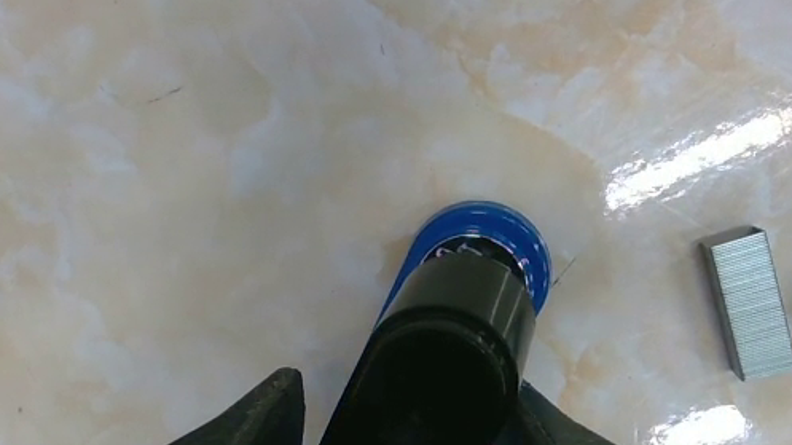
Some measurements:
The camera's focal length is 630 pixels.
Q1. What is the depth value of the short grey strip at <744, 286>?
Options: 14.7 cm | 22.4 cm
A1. 14.7 cm

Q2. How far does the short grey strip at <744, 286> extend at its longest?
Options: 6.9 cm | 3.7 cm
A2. 3.7 cm

